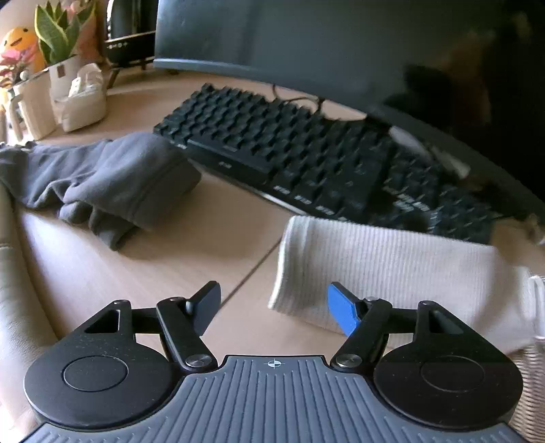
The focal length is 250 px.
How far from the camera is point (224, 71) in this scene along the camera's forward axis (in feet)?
0.95

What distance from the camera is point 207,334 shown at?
168 mm

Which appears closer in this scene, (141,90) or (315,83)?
(315,83)

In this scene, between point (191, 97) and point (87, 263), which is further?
point (191, 97)

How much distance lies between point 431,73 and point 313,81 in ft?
0.43

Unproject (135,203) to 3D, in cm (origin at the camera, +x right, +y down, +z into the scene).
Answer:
(-10.8, -1.9, 18.7)

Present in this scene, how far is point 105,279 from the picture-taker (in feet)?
0.61

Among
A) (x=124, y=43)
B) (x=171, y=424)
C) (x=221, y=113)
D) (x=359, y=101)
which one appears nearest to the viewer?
(x=171, y=424)

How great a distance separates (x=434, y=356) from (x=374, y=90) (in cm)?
25.4

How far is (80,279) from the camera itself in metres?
0.18

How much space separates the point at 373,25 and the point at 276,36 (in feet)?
0.36

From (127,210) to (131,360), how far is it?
15.6 cm

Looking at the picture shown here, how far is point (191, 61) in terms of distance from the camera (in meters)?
0.30

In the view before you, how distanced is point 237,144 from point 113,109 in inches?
13.84

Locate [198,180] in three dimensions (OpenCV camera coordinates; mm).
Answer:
(-68, -45, 237)

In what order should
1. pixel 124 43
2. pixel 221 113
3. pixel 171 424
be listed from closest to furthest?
pixel 171 424, pixel 221 113, pixel 124 43

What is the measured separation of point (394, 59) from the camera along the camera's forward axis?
19.1 cm

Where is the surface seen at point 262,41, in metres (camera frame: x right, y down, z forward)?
(-0.009, -0.220, 0.244)

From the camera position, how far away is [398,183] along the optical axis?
231mm

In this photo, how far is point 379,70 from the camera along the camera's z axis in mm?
206

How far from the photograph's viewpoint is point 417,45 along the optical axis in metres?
0.17

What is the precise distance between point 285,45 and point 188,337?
29.4 cm

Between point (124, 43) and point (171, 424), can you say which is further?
point (124, 43)
